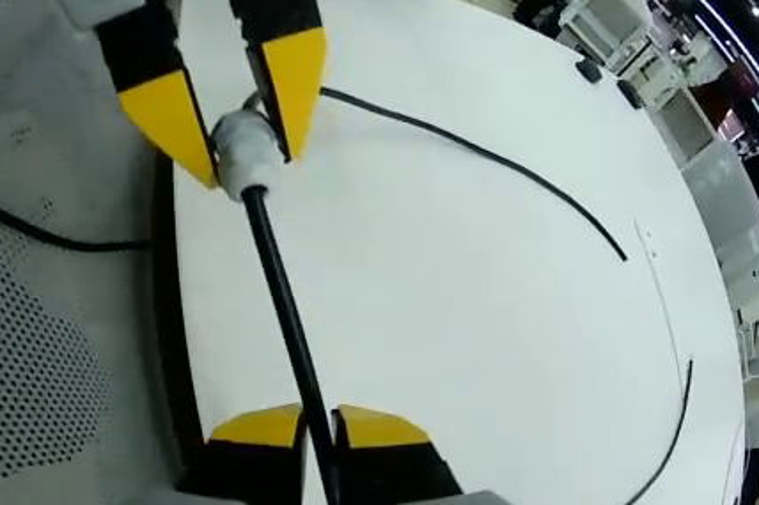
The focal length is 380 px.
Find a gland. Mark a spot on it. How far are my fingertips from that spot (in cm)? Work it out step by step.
Where the fingertips would meet: pixel (337, 415), depth ≈ 12.5 cm
Gland: pixel (242, 149), depth ≈ 10.9 cm
Ahead = object depth - fingertip depth = 10.9 - 12.5 = -1.6 cm
Right of the fingertips ≈ -2.9 cm
Down from the fingertips ≈ -9.0 cm
Total distance = √(ahead² + right² + down²) = √((-1.6)² + (-2.9)² + (-9.0)²) = 9.6 cm
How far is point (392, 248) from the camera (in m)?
0.251
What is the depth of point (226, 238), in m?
0.217
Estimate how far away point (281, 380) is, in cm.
19.3
